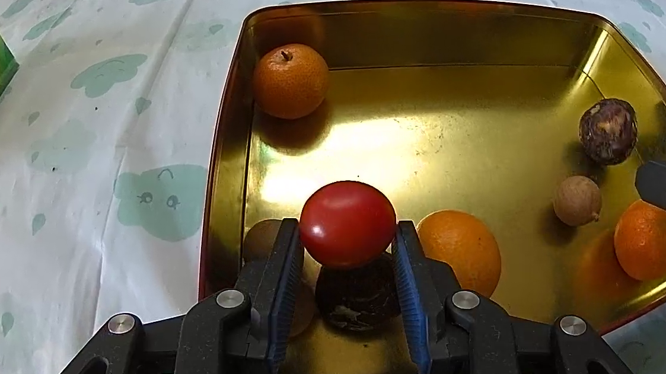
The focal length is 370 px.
Operator: Determine the physical width of the red tomato.
a) 3.0 centimeters
b) 2.0 centimeters
Robot: a
Operator: I want to know how far the red tomato seen at 348,221 is from the dark wrinkled fruit seen at 608,125.
a) 15.8 centimeters
b) 8.3 centimeters
c) 4.4 centimeters
Robot: a
